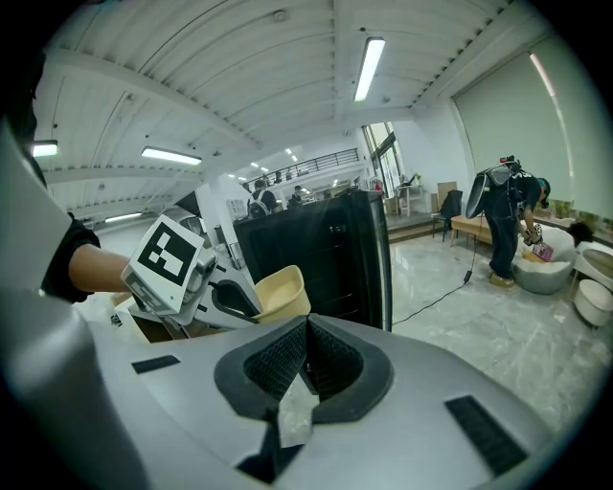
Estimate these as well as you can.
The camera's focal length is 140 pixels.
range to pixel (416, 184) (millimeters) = 3080
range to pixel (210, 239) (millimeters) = 4046
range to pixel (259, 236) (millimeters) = 456
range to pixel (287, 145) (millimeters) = 3184
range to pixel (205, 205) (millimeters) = 3758
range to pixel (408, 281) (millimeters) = 1461
